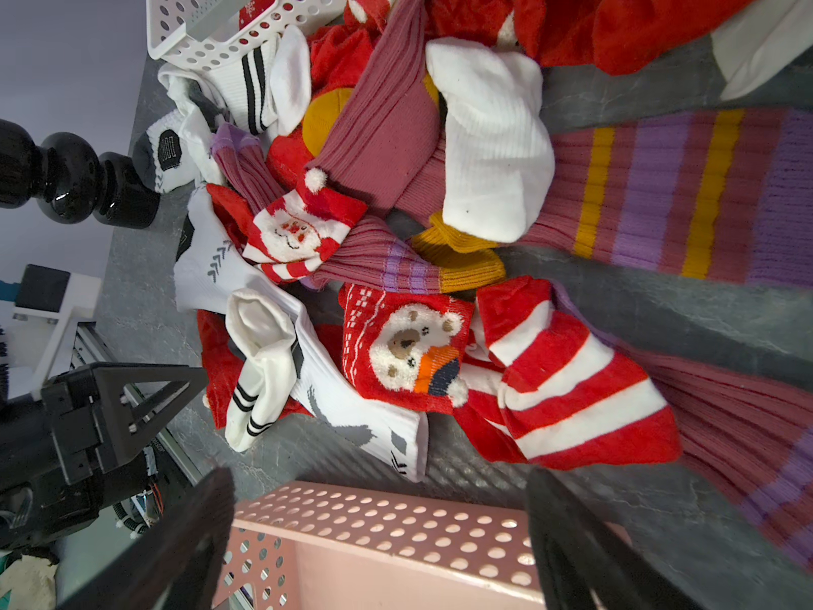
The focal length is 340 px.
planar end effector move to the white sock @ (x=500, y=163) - right: 7.1 cm; up: 6.3 cm
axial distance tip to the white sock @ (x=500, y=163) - 14.7 cm
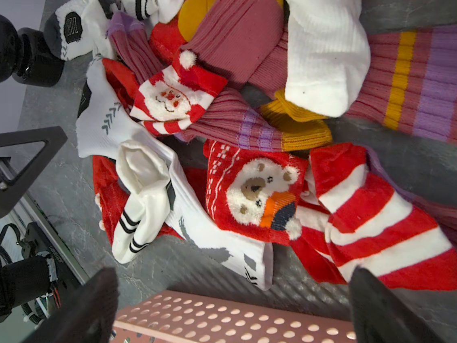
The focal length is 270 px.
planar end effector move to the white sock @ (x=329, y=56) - right: 7.5 cm; up: 4.3 cm
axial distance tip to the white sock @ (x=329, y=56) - 14.9 cm
